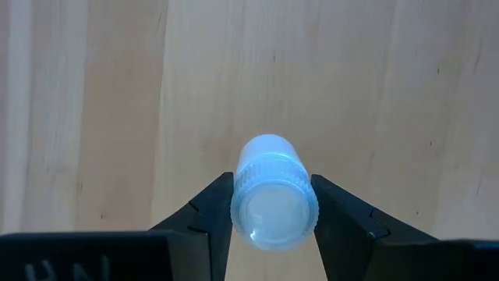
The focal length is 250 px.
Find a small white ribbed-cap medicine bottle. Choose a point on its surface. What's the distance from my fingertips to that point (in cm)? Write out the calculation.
Where the fingertips would meet: pixel (275, 187), depth: about 11.0 cm
Small white ribbed-cap medicine bottle: pixel (274, 206), depth: about 8.3 cm
Ahead = object depth - fingertip depth = 8.3 - 11.0 = -2.7 cm
Right of the fingertips: about -0.3 cm
Down from the fingertips: about 0.2 cm
Straight-line distance = sqrt(ahead^2 + right^2 + down^2) = sqrt((-2.7)^2 + (-0.3)^2 + 0.2^2) = 2.7 cm
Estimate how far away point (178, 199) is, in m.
0.164
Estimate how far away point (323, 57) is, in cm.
15.8
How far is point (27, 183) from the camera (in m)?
0.161
